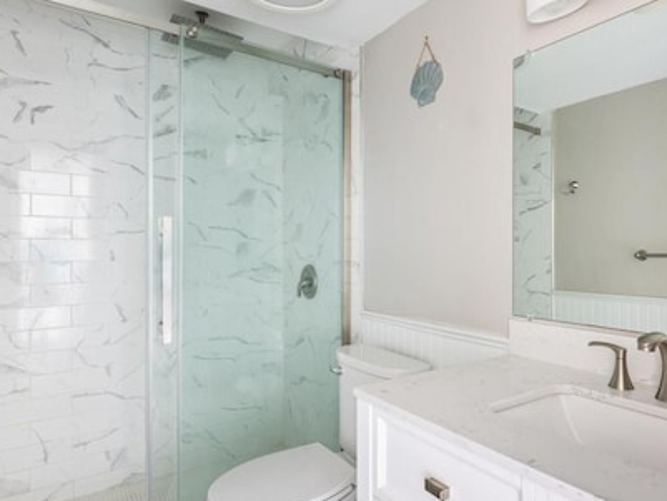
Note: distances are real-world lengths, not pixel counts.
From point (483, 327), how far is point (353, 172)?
1029mm

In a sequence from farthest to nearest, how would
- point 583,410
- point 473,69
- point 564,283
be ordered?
point 473,69 → point 564,283 → point 583,410

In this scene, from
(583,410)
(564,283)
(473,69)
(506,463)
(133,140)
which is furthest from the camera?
(133,140)

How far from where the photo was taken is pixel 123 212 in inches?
93.2

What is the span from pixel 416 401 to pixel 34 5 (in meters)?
2.42

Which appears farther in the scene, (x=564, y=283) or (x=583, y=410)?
(x=564, y=283)

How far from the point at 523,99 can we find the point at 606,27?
0.28m

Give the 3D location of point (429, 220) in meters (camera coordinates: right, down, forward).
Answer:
(0.39, -0.12, 1.74)

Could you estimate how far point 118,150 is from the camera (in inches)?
92.9

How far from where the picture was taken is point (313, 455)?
63.5 inches

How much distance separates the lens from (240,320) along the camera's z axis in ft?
6.94

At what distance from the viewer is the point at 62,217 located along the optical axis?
2.26 meters

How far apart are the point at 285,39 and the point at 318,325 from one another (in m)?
1.46

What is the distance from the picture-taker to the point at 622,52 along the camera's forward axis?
1134mm

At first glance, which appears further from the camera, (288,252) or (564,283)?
(288,252)

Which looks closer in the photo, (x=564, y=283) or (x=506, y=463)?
(x=506, y=463)

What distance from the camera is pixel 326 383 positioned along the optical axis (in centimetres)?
213

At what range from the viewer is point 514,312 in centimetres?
137

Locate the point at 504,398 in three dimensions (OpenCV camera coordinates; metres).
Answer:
(0.37, 0.32, 0.93)

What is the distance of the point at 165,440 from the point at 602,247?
1784 mm

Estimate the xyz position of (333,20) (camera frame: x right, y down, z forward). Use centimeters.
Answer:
(1, -97, 195)

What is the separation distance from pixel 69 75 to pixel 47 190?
548 millimetres

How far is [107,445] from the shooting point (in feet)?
7.64
